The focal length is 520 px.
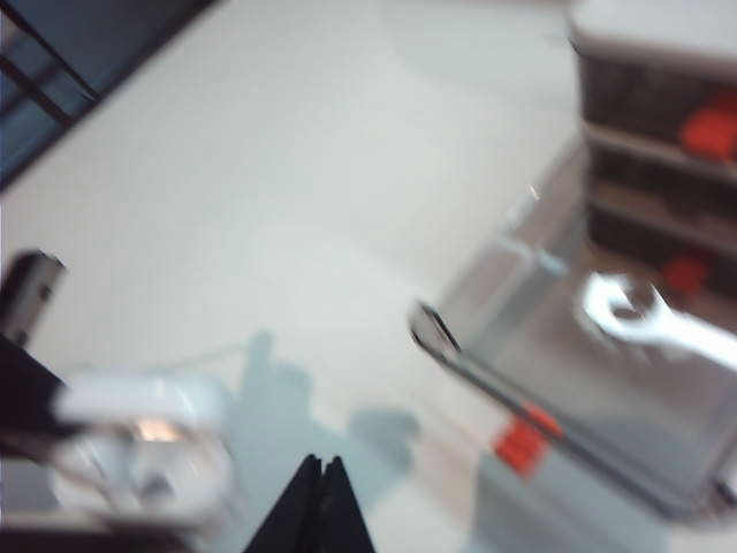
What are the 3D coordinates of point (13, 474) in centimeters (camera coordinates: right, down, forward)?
(-27.3, 15.0, 39.4)

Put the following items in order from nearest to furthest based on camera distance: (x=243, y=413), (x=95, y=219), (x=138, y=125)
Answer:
(x=243, y=413)
(x=95, y=219)
(x=138, y=125)

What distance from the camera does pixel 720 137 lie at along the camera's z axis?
179 mm

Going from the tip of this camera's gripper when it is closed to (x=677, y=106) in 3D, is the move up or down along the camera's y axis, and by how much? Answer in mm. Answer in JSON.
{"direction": "up", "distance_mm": 100}

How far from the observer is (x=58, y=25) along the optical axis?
7.634 ft

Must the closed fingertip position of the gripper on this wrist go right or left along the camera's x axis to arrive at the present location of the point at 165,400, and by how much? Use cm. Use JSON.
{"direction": "left", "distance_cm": 4.1}

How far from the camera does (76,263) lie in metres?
0.516

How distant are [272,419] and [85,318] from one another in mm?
234

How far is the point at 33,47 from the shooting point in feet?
7.360

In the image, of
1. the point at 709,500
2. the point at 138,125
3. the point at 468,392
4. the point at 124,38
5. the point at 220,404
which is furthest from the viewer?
the point at 124,38

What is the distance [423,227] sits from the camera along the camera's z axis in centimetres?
37.8

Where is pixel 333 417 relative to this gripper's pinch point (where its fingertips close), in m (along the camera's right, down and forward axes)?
(-0.017, 0.050, 0.226)

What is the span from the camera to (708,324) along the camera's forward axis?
0.271m

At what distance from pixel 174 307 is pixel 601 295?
1.053 ft

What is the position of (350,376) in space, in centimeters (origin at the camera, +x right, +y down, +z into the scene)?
(-1.6, 6.4, 33.3)

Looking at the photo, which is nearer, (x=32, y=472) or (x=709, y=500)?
(x=709, y=500)

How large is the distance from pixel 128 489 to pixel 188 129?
526mm

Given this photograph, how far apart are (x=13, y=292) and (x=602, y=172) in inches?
10.38

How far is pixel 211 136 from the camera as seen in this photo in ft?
1.821

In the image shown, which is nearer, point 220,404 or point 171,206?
point 220,404

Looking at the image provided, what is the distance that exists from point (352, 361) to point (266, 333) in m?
0.077

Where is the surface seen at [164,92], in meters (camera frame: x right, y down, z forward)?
(-0.261, -0.225, 0.651)

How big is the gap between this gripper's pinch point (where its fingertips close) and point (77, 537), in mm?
90

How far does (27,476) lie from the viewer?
38.8 centimetres

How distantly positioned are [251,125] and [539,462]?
0.425m

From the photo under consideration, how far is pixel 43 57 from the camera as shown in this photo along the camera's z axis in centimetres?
228.2

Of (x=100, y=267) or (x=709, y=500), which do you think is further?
(x=100, y=267)
